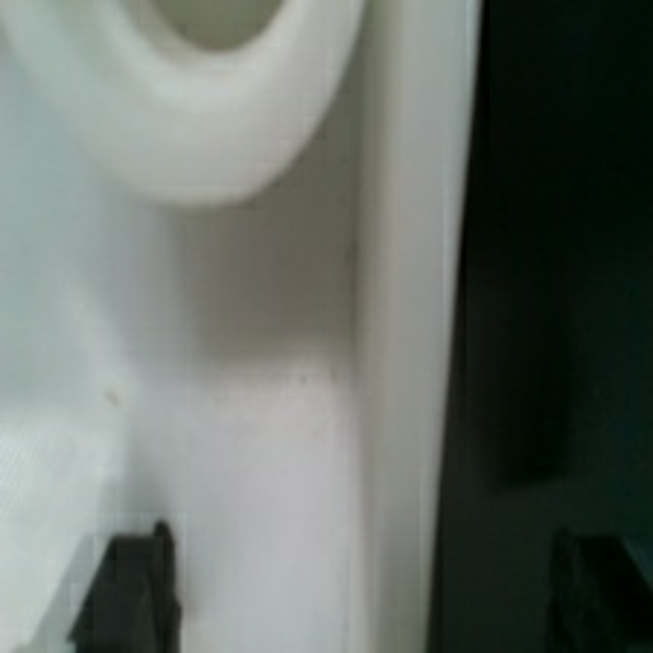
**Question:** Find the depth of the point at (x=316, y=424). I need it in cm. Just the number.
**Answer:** 8.3

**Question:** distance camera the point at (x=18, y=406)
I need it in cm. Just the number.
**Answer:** 7.7

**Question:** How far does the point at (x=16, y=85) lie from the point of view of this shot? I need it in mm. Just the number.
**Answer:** 66

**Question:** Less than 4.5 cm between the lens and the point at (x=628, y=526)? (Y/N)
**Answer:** N

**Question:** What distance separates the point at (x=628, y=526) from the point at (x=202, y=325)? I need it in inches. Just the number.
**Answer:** 3.5

